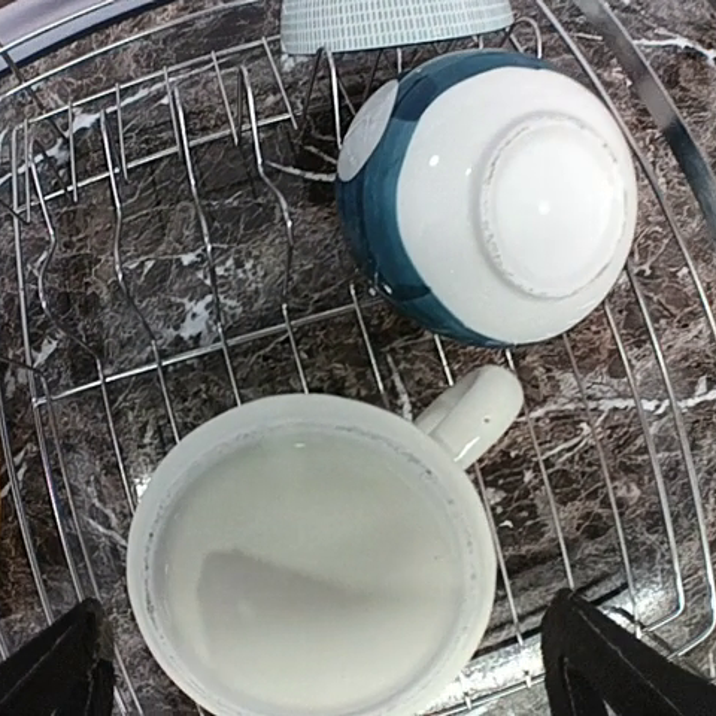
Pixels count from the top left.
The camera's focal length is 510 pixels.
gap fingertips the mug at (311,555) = 3.2 cm
